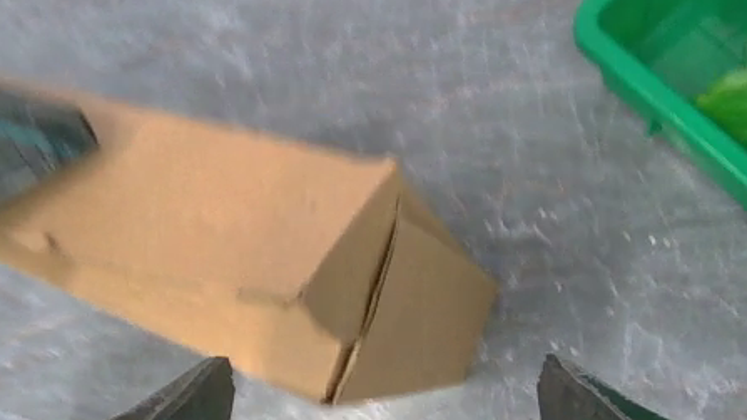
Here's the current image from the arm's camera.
Operator: In a left-right mirrored copy of this photo, which side shows the green tray at pixel (x=665, y=27), right or left?
(a) left (b) right
Robot: a
Operator: Would the NumPy slice img[:, img.shape[1] // 2:] include the part of the green tray at pixel (x=665, y=27)?
(a) yes (b) no
Robot: a
